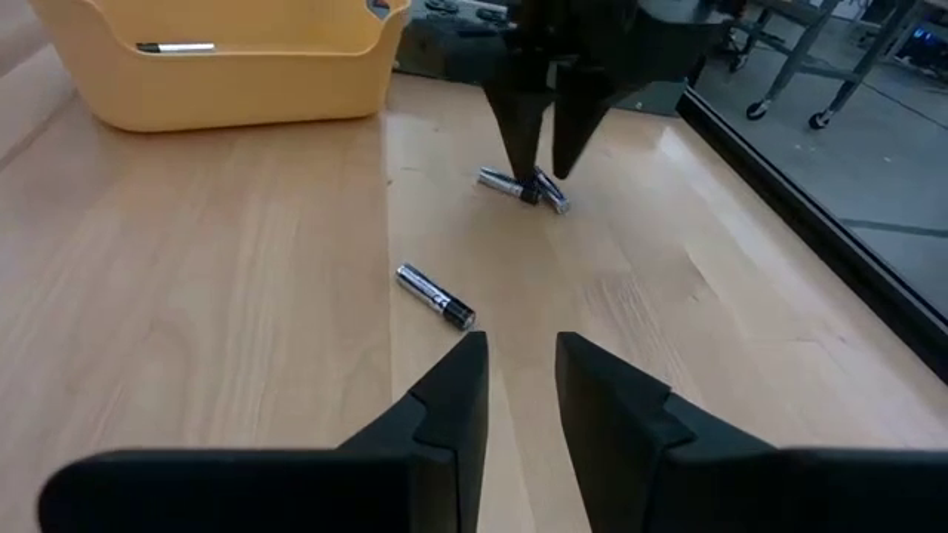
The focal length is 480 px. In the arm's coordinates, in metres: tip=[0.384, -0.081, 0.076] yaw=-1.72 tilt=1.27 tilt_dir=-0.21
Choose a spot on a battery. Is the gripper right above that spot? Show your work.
Battery: at (422, 287)
Where the gripper would land: (459, 514)
Offset right in the picture ~ -0.021 m
Offset up in the picture ~ 0.096 m
Picture right, in the arm's axes = (cos(yaw), sin(yaw)) = (cos(-1.72), sin(-1.72)) = (-0.149, -0.989)
Picture up, in the arm's axes = (-sin(yaw), cos(yaw)) = (0.989, -0.149)
Move = offset right * picture right + offset up * picture up = -0.021 * (-0.149, -0.989) + 0.096 * (0.989, -0.149) = (0.098, 0.006) m
Goal = tip + move = (0.384, -0.081) + (0.098, 0.006) = (0.482, -0.075) m
Distance to move = sqrt(0.098**2 + 0.006**2) = 0.098 m
Lined up (within 0.02 m)? 0.098 >= 0.02, so no
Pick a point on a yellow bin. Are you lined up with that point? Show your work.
Yellow bin: at (298, 64)
Where the gripper would land: (459, 514)
Offset right in the picture ~ -0.114 m
Offset up in the picture ~ 0.228 m
Picture right, in the arm's axes = (cos(yaw), sin(yaw)) = (cos(-1.72), sin(-1.72)) = (-0.149, -0.989)
Picture up, in the arm's axes = (-sin(yaw), cos(yaw)) = (0.989, -0.149)
Move = offset right * picture right + offset up * picture up = -0.114 * (-0.149, -0.989) + 0.228 * (0.989, -0.149) = (0.242, 0.079) m
Goal = tip + move = (0.384, -0.081) + (0.242, 0.079) = (0.626, -0.002) m
Distance to move = sqrt(0.242**2 + 0.079**2) = 0.255 m
Lined up (within 0.02 m)? 0.255 >= 0.02, so no
